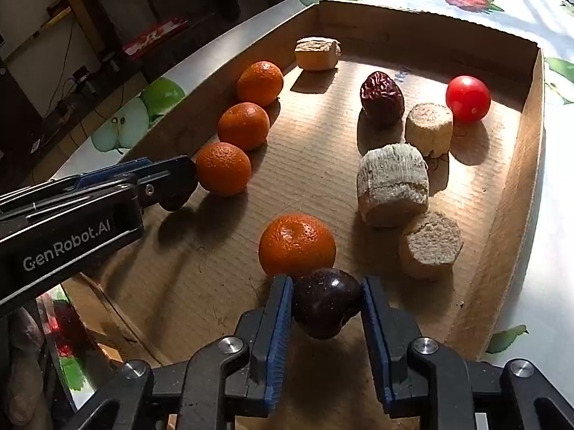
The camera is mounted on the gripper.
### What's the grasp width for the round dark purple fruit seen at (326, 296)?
roughly 2.5 cm

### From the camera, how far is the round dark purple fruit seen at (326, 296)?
10.8 cm from the camera.

